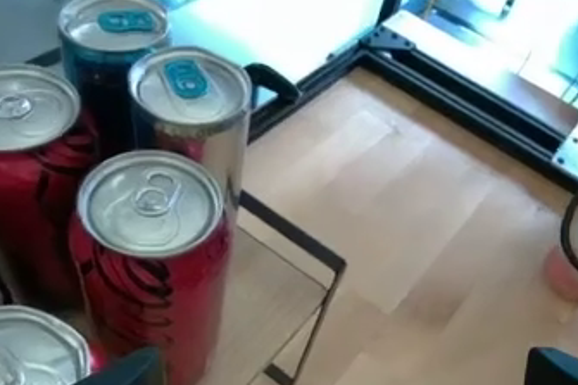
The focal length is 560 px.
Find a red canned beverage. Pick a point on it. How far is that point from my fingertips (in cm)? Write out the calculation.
Where the fingertips would meet: pixel (339, 371), depth ≈ 11.0 cm
Red canned beverage: pixel (150, 235), depth ≈ 20.7 cm
Forward = object depth − fingertip depth = 20.7 − 11.0 = 9.7 cm
Right of the fingertips ≈ -6.1 cm
Down from the fingertips ≈ -3.3 cm
Straight-line distance = √(forward² + right² + down²) = √(9.7² + (-6.1)² + (-3.3)²) = 11.9 cm
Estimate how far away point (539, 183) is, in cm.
68.0
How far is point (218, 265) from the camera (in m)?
0.225
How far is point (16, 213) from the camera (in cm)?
23.5
